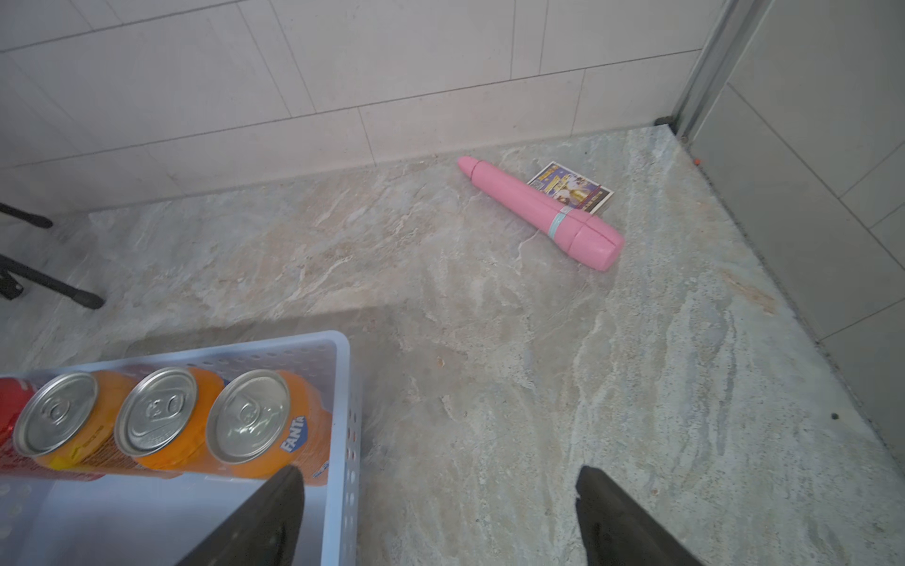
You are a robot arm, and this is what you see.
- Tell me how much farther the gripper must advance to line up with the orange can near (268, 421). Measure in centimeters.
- About 8.6 centimeters
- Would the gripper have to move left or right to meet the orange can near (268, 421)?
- Left
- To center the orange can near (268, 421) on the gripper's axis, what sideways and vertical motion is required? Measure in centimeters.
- 10.9 centimeters left, 6.7 centimeters down
